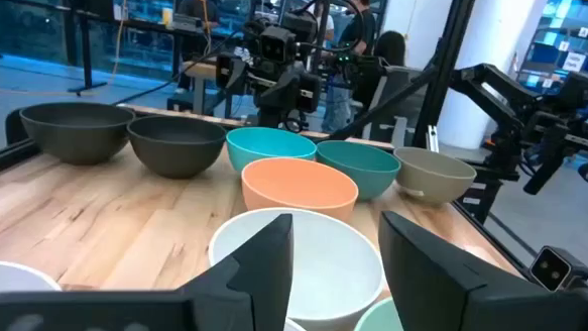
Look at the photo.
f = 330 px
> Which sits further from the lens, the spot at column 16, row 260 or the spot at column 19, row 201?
spot at column 19, row 201
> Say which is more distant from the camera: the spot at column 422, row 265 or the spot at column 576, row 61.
spot at column 576, row 61
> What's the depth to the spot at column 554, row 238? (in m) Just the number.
2.24
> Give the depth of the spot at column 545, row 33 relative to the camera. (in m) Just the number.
3.55
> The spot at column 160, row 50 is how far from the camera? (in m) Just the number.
3.75
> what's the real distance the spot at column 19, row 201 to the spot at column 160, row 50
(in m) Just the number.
3.79
